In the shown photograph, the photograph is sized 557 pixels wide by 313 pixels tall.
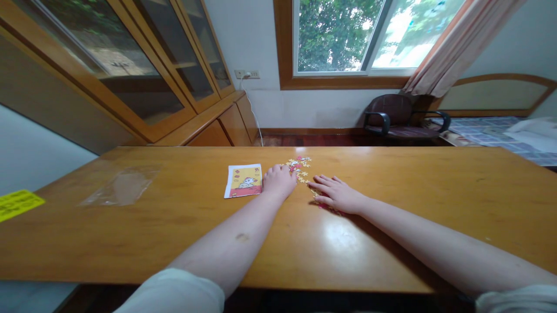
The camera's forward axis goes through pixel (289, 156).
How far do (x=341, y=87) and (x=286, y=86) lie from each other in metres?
0.59

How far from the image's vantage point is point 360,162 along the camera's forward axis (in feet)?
1.65

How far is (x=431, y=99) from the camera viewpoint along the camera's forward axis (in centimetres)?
141.7

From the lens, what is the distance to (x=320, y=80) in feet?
4.62

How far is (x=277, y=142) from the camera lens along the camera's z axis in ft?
6.07

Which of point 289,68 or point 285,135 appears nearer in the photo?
point 289,68

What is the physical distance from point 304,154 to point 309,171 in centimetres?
10.4

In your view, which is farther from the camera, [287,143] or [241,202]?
[287,143]

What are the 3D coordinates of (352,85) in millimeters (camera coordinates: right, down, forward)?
(667, -999, 1447)

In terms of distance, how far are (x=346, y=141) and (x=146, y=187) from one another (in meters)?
2.01

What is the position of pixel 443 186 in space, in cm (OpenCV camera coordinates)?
(48.2, 12.6, 42.4)

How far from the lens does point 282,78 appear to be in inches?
54.13

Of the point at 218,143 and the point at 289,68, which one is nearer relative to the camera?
the point at 218,143

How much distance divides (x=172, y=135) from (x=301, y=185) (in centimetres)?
73.2

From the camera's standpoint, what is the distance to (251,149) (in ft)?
1.88

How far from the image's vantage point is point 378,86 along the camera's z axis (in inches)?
57.81

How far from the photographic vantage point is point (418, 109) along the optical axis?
1.49 m

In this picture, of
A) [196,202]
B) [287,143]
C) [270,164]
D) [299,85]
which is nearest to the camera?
[196,202]

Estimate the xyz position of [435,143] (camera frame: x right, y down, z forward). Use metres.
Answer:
(1.594, -0.182, 1.487)

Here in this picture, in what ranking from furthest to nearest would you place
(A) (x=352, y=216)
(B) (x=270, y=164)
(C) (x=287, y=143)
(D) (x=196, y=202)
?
(C) (x=287, y=143) > (B) (x=270, y=164) > (D) (x=196, y=202) > (A) (x=352, y=216)

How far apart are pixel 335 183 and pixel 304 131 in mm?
1634

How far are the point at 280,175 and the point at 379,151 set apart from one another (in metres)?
0.44

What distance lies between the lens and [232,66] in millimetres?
1317
